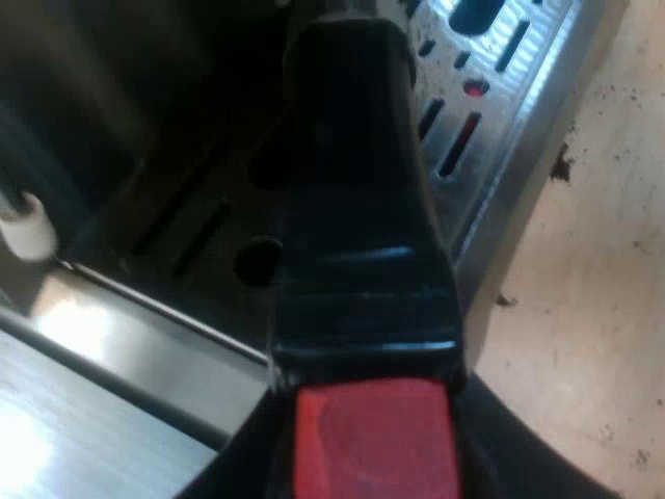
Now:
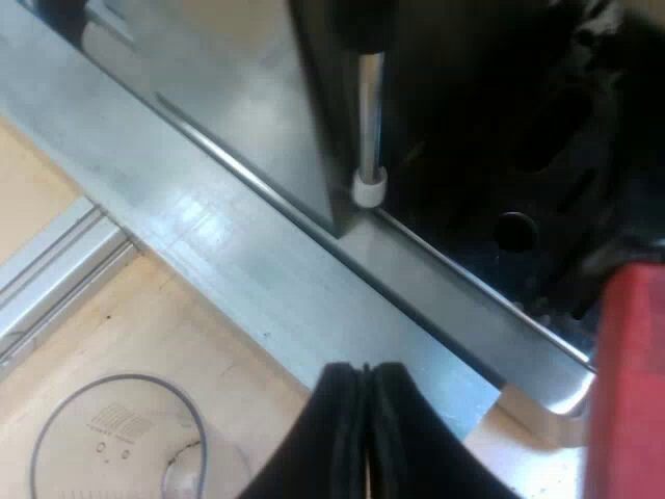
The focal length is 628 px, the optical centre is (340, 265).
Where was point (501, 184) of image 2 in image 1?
[240, 207]
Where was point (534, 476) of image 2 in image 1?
out of view
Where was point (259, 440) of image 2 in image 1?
out of view
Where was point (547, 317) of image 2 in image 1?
hidden
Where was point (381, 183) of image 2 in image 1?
[36, 220]
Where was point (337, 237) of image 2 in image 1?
[21, 313]
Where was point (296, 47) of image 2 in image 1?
out of view
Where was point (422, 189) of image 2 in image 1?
[137, 231]
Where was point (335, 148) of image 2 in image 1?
out of view
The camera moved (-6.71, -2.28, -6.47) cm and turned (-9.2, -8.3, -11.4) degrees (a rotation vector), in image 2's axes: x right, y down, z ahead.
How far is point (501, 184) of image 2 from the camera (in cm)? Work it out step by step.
Same point in image 1: (240, 207)
Lens distortion: small
Corrected for the turn = (240, 207) rotated by (9.2, 8.3, 11.4) degrees = (354, 94)
Disparity in x = 354 - 501 = -147 px
Pixels from centre = 354 - 340 = 14 px
Depth = (focal length × move right - pixels from centre × move ahead) / disparity = (628 × (-6.71) - 14 × (-6.47)) / (-147) = (-4213.88 - (-90.58)) / (-147) = -4123.3 / (-147) = 28.0 cm
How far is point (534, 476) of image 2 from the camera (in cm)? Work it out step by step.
Same point in image 1: out of view, so can't triangulate
Depth by eye ≈ 28.7 cm
